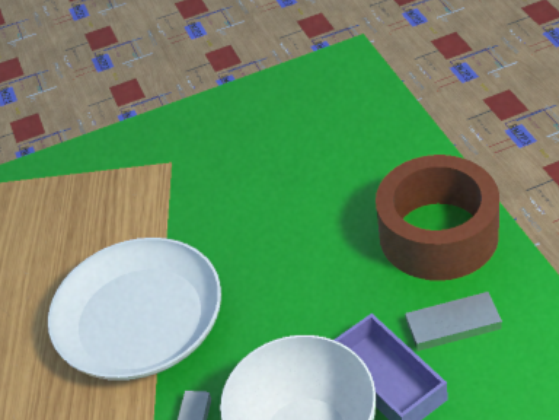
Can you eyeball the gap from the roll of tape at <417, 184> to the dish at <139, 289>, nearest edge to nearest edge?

~15 centimetres

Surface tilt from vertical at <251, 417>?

~39 degrees

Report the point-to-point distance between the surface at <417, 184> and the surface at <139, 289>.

~27 centimetres

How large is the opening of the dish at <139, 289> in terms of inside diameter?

~14 centimetres

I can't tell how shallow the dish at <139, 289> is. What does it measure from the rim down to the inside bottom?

~2 centimetres

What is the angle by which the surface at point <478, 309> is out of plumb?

~90 degrees

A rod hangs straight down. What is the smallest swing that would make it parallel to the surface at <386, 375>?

~90 degrees

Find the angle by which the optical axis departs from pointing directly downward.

~44 degrees

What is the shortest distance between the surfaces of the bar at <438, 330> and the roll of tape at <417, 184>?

~3 centimetres

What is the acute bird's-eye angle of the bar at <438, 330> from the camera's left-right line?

~12 degrees

